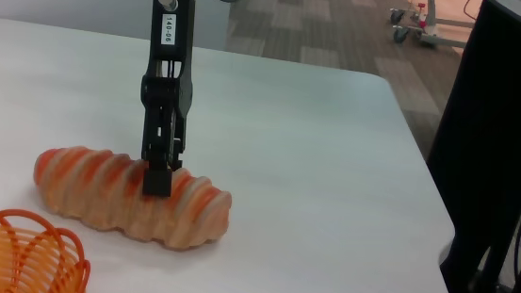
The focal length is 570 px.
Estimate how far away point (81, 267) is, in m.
0.291
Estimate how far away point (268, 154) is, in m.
0.523
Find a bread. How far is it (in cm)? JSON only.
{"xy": [130, 196], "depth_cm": 37.9}
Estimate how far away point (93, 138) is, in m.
0.516
